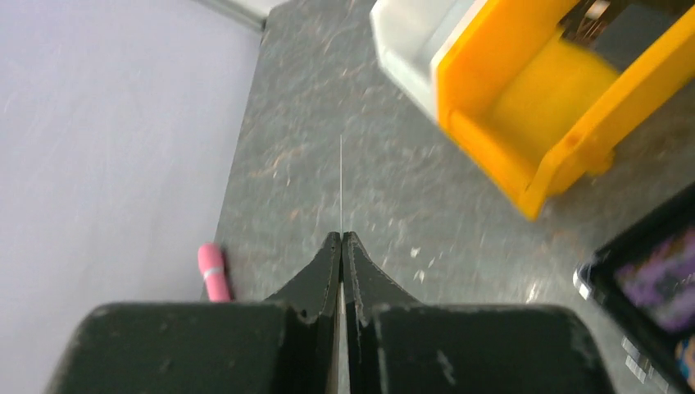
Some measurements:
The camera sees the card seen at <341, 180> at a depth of 462mm.
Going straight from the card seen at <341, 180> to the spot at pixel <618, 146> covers 293mm.
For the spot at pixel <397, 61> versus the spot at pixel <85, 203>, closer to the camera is the spot at pixel <397, 61>.
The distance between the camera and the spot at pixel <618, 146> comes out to 245mm.
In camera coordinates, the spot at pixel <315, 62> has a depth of 556mm.
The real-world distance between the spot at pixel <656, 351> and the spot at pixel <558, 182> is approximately 106mm.
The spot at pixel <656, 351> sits 187mm from the camera.
